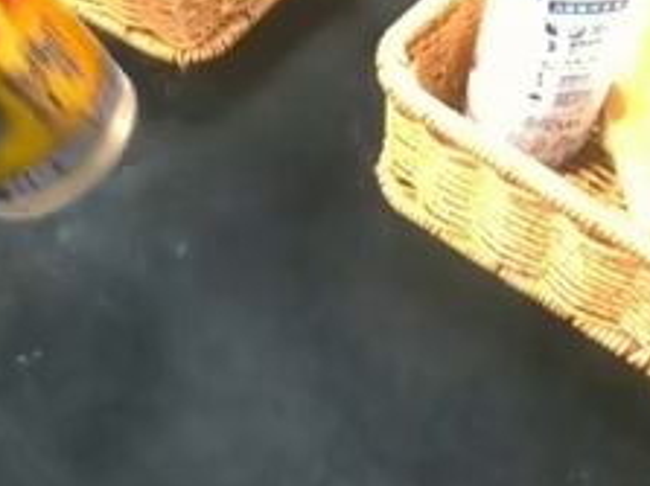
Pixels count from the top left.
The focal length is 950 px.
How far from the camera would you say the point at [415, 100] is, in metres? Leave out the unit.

0.327

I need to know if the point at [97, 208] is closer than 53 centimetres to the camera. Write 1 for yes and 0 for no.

1

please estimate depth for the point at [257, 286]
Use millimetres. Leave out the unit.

368

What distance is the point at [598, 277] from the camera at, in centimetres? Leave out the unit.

32.3

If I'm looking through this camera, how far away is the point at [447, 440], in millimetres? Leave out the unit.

331

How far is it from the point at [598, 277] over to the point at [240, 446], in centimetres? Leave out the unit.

13.6

